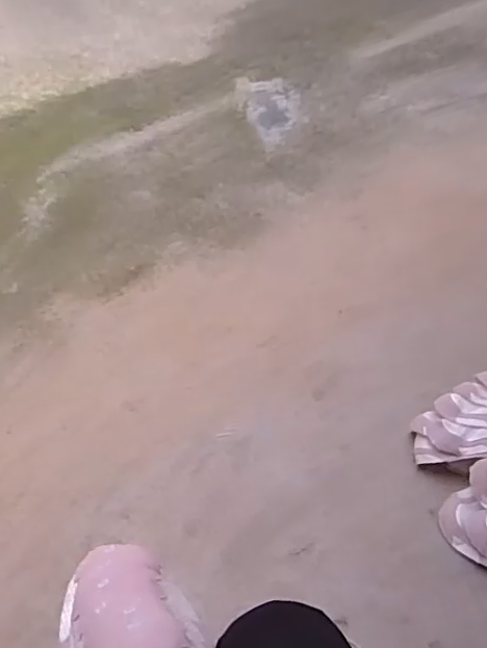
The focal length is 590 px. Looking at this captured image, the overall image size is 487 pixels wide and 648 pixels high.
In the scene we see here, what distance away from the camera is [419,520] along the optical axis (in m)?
0.994

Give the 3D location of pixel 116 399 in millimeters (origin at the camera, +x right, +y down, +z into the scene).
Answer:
(-264, 165, 1232)

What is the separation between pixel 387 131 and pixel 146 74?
90.6 cm

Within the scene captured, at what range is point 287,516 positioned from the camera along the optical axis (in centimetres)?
100.6

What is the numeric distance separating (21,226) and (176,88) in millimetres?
900

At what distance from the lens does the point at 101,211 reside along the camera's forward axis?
5.687 feet

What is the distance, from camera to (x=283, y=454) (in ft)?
3.603

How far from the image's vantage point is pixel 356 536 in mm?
978

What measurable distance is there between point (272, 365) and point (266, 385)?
6.2 cm

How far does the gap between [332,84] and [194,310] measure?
4.557 feet

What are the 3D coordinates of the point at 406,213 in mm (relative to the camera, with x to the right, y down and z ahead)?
(455, -288, 1724)

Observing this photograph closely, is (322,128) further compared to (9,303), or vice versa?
(322,128)

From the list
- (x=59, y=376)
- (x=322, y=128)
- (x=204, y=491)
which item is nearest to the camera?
(x=204, y=491)

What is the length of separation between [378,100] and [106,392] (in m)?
1.662

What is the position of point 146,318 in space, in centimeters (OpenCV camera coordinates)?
(-22.4, 0.0, 141.6)

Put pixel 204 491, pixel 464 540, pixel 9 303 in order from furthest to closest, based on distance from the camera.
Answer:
pixel 9 303 → pixel 204 491 → pixel 464 540

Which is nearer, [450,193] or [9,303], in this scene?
[9,303]

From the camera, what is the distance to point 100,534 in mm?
987

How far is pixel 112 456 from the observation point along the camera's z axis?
3.685 feet

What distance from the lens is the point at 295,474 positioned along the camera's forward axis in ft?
3.482

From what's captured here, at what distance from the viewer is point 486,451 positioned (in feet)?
3.328

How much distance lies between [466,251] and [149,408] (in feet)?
3.202

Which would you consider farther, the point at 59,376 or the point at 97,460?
the point at 59,376
